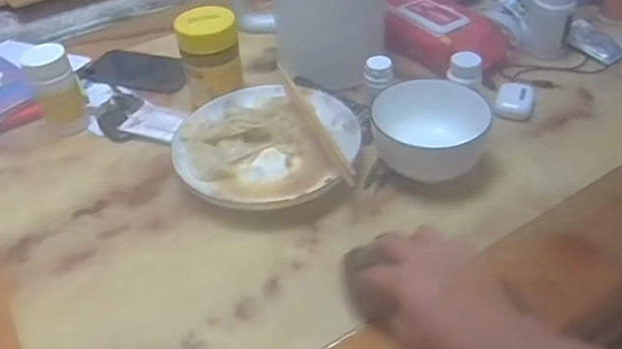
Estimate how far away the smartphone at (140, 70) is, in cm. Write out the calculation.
Opposite edges: (84, 68), (186, 83)
True size across the view ≈ 14.4 cm
Size in pixels = √((186 - 84)² + (83 - 68)²) = 103 px
Focal length ≈ 610 px
Distance from the camera = focal length × true size / size in pixels = 610 × 14.4 / 103 = 85.3 cm
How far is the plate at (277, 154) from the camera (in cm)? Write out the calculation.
Opposite edges: (169, 146), (362, 146)
True size across the view ≈ 21.5 cm
Size in pixels = 362 - 169 = 193 px
Distance from the camera = focal length × true size / size in pixels = 610 × 21.5 / 193 = 68.0 cm
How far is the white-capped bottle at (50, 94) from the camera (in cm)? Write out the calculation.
Opposite edges: (37, 45), (76, 133)
True size across the view ≈ 11.6 cm
Size in pixels = √((76 - 37)² + (133 - 45)²) = 96 px
Distance from the camera = focal length × true size / size in pixels = 610 × 11.6 / 96 = 73.7 cm
